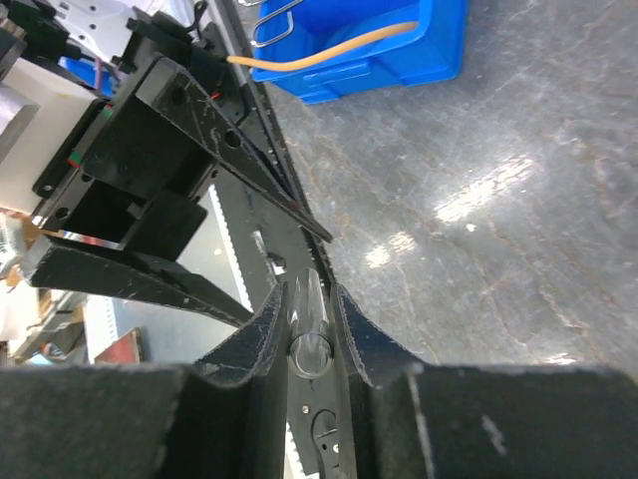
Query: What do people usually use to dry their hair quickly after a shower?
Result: A hair dryer
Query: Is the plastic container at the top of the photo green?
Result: No, the plastic container at the top is blue.
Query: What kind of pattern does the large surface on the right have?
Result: Mottled, with marble-like veins
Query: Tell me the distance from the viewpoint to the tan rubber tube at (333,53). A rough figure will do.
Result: As far as I can tell, the tan rubber tube at (333,53) is 33 centimeters from the camera.
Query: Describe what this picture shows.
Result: A close-up view past dark gripper fingers shows a shiny mottled surface, a plastic bin with a tan, rod-like item at its edge, and black mechanical parts on the left.
